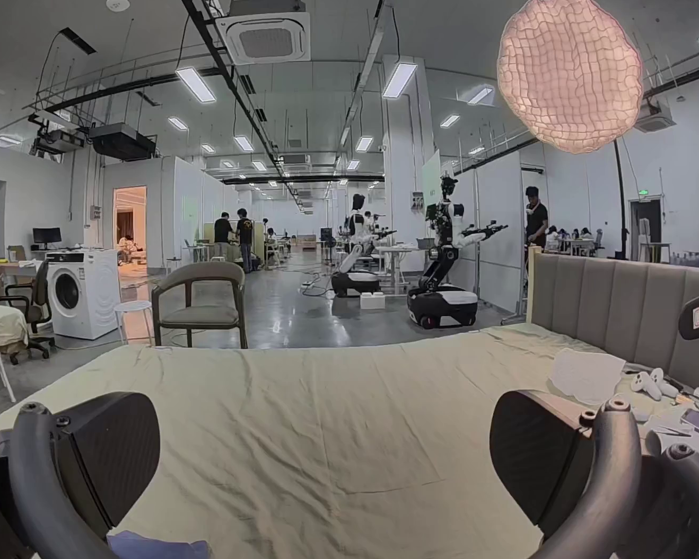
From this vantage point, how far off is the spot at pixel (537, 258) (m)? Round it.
~1.3 m
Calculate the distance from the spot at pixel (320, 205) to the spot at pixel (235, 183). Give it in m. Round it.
~2.5 m
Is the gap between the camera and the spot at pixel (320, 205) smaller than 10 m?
yes
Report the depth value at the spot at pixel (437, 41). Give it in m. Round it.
~4.9 m
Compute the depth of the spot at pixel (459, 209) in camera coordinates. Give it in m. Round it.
~2.8 m
